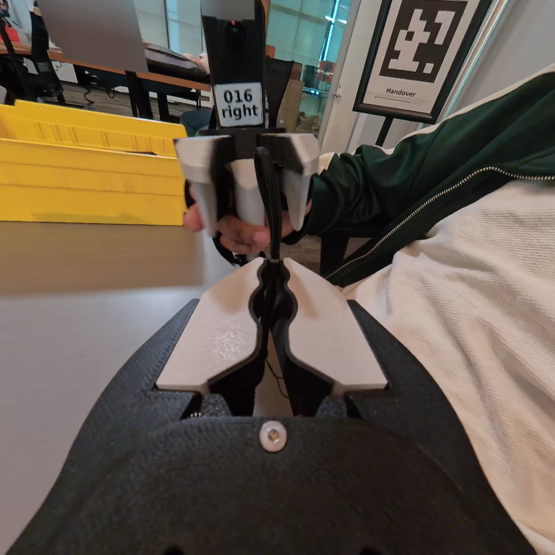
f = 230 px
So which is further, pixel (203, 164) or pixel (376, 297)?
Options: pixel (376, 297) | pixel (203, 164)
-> pixel (376, 297)
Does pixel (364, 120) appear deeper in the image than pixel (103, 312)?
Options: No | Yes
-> Yes
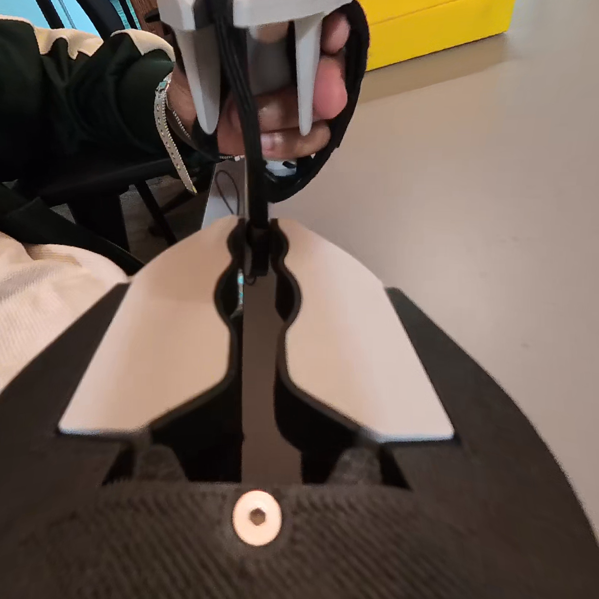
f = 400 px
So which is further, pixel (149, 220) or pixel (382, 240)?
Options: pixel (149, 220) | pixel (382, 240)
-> pixel (149, 220)
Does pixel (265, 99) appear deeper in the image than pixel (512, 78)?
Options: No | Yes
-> No
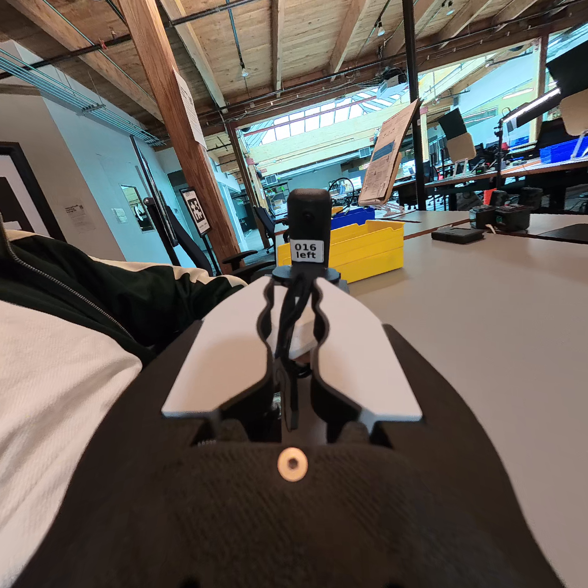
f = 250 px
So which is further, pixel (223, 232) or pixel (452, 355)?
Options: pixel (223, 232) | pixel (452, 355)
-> pixel (223, 232)
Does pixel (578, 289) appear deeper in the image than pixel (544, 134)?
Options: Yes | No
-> No
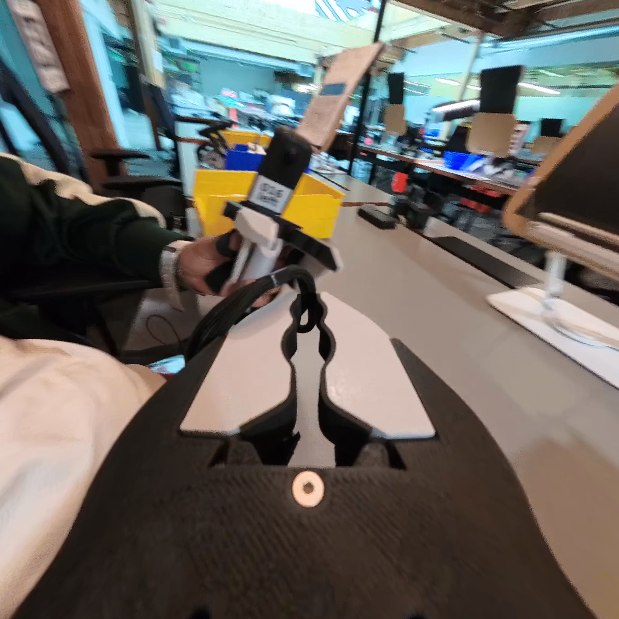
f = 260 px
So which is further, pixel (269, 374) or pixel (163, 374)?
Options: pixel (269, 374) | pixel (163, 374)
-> pixel (163, 374)
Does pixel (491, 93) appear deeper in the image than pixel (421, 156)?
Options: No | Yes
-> No
